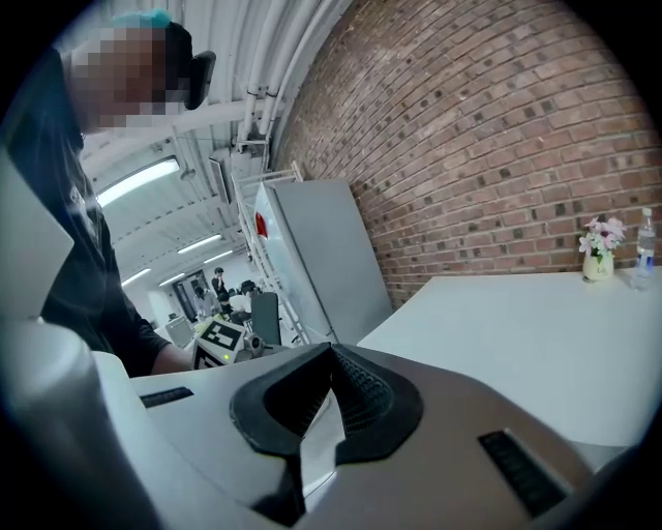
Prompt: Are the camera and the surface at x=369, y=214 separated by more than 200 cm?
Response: No.

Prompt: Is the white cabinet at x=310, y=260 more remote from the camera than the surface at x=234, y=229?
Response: No.

